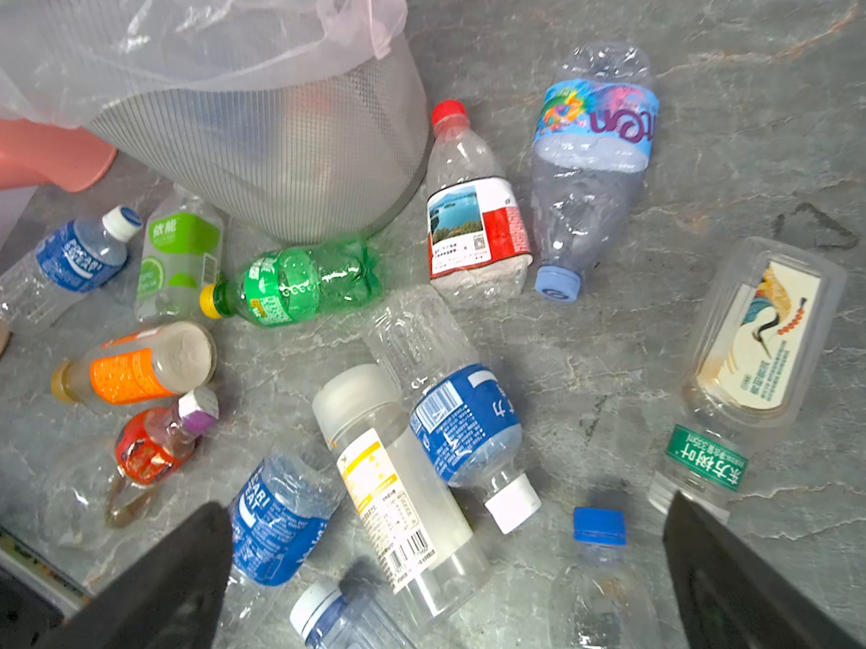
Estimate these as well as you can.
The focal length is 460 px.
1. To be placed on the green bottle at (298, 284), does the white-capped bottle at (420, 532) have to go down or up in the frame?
up
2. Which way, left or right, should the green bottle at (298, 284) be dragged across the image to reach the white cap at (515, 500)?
right
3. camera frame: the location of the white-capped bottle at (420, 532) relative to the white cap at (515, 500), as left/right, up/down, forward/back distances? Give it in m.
0.06 m to the left; 0.02 m down; 0.00 m back
